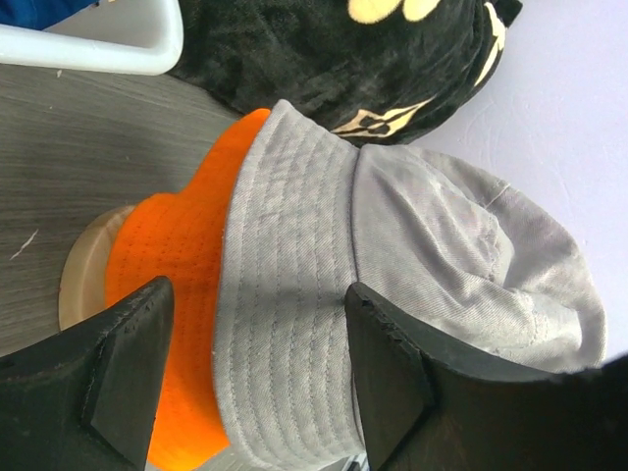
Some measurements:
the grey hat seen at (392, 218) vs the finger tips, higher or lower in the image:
higher
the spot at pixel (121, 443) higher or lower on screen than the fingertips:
lower
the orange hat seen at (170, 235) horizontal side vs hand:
left
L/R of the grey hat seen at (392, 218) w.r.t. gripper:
right
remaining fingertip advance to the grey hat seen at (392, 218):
3.6 cm
